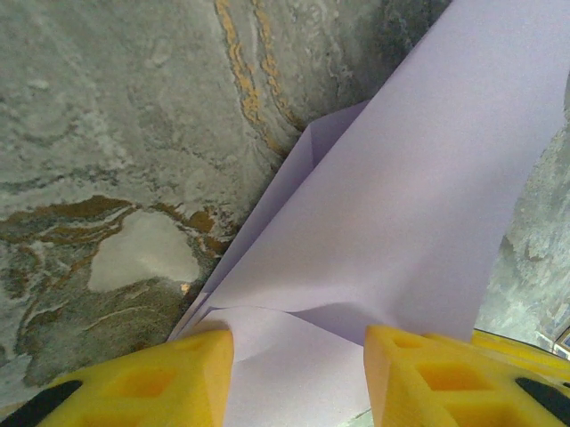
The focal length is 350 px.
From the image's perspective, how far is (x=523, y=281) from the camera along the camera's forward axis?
0.206 meters

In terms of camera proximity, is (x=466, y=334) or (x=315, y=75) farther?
(x=466, y=334)

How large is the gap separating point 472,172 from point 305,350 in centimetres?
7.4

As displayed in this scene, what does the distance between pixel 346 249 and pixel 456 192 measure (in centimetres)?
3.9

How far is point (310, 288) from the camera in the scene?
0.094 meters

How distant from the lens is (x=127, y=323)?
0.242 feet

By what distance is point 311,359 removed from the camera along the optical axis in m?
0.113

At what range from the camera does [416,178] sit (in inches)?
3.64

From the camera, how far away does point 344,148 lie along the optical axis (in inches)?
3.09

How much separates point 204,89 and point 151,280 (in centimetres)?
4.0

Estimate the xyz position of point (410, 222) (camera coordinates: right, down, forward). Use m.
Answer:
(0.034, 0.003, 0.099)

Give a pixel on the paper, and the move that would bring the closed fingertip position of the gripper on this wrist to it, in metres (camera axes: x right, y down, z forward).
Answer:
(400, 205), offset (0.029, -0.037, 0.001)

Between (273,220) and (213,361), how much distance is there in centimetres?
3.4

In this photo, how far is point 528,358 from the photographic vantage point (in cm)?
11.6

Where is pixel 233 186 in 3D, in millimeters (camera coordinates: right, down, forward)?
(-11, -6, 72)

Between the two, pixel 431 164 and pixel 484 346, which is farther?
pixel 484 346

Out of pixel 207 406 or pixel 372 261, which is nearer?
pixel 207 406

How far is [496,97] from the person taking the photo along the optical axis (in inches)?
3.71
